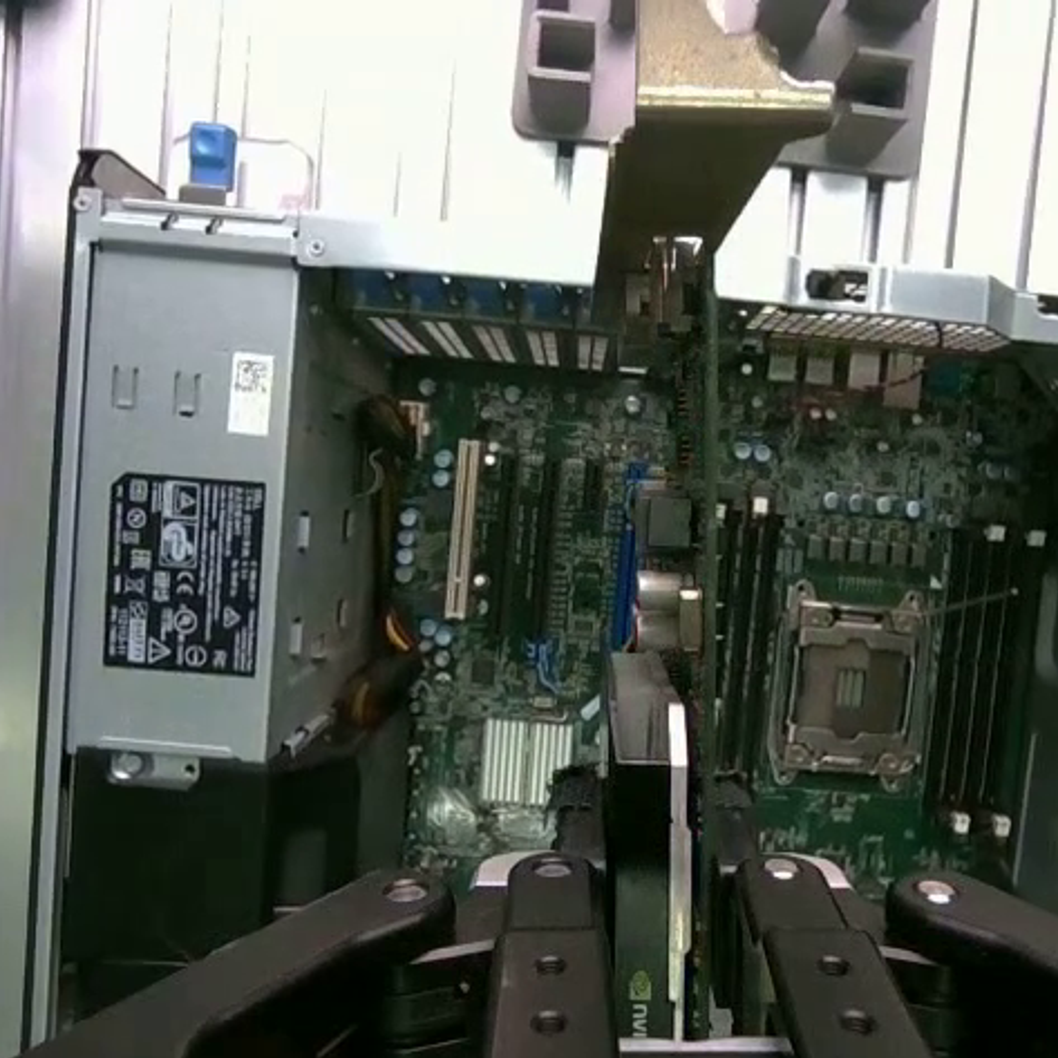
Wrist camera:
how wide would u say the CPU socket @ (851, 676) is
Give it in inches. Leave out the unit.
2.9

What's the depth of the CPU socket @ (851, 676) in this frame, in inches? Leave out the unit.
17.2

